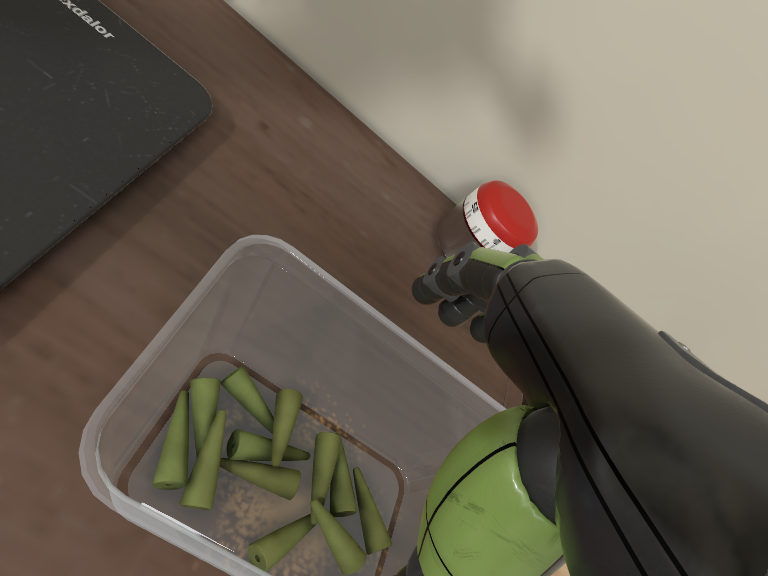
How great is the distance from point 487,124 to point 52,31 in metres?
0.29

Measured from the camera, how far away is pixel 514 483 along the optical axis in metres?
0.09

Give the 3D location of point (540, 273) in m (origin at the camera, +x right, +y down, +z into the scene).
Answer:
(0.040, -0.004, 0.127)

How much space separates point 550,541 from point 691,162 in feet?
1.21

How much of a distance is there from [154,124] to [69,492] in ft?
0.62

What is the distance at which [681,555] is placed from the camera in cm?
6.4

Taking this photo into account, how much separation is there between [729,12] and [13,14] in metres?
0.40

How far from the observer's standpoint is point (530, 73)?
36.2cm

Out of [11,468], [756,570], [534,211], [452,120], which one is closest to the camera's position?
[756,570]

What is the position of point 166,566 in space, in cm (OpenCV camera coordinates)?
(-8.8, 11.3, 20.4)

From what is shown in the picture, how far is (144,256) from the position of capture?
0.26 meters

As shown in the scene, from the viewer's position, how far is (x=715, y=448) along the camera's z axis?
0.07 meters

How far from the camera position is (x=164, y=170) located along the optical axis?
0.29 metres

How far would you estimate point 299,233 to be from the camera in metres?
0.33

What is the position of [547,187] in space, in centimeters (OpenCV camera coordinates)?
(13.6, -8.4, 41.9)

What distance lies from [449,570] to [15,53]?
0.30 m

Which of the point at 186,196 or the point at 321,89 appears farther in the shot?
the point at 321,89

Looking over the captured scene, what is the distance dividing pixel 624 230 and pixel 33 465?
426 millimetres

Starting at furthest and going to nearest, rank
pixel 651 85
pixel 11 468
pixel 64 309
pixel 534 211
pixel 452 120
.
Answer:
1. pixel 534 211
2. pixel 452 120
3. pixel 651 85
4. pixel 64 309
5. pixel 11 468

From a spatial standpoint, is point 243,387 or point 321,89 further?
point 321,89

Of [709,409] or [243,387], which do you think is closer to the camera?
[709,409]

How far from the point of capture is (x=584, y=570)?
0.248 feet

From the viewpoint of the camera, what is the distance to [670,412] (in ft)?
0.25
